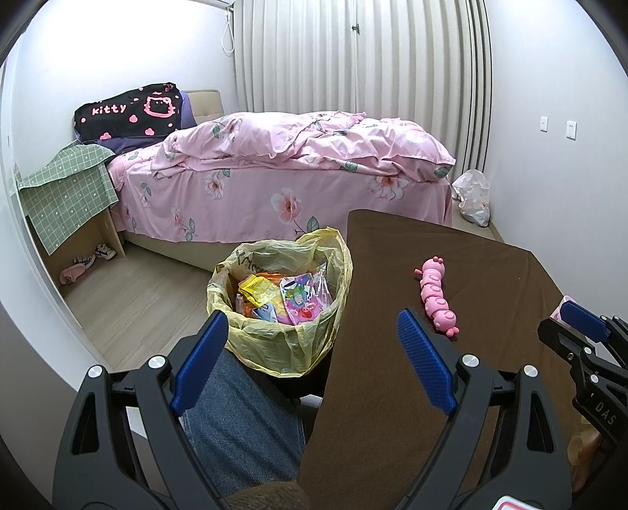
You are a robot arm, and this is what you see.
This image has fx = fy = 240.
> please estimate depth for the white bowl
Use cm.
I don't see a white bowl.
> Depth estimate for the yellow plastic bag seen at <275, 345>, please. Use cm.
28.8 centimetres
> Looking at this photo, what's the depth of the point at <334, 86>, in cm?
200.1 centimetres
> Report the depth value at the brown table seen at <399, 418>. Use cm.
17.8 centimetres
